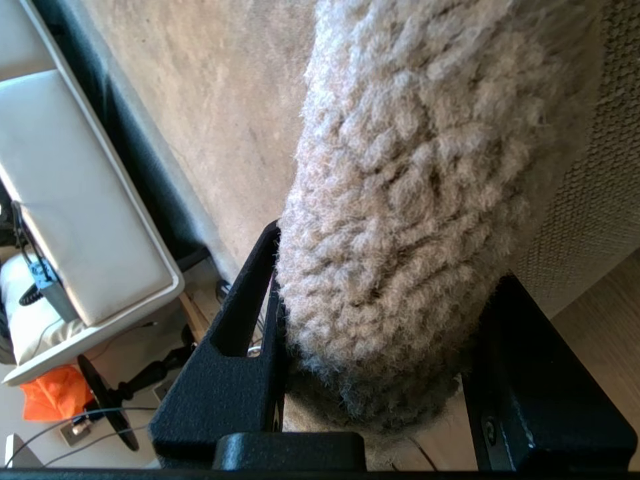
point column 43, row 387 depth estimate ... 1.48 meters
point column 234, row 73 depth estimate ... 0.75 meters
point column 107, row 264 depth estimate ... 1.31 meters
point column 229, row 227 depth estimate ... 1.19 meters
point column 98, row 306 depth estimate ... 1.27 meters
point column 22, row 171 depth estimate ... 1.26 meters
